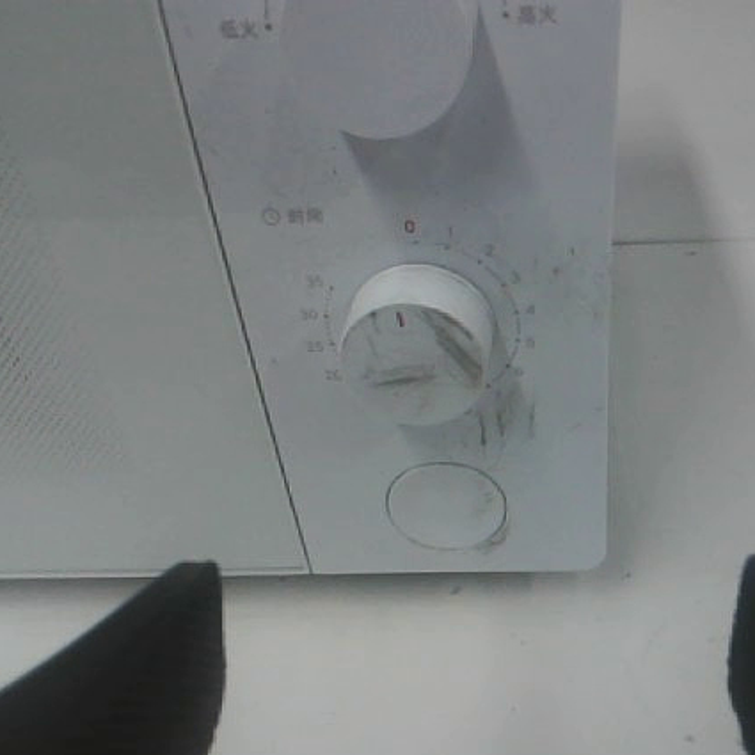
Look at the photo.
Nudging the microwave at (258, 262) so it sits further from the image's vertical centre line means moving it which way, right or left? left
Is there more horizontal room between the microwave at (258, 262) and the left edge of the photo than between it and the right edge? no
